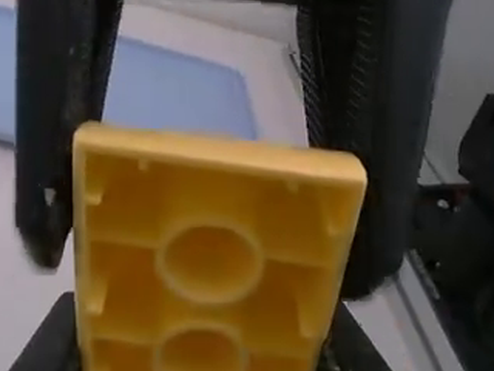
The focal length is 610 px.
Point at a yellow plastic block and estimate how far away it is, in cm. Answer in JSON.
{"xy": [215, 241], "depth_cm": 7.3}
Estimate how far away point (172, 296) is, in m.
0.073
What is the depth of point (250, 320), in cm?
7.6
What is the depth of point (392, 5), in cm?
7.0
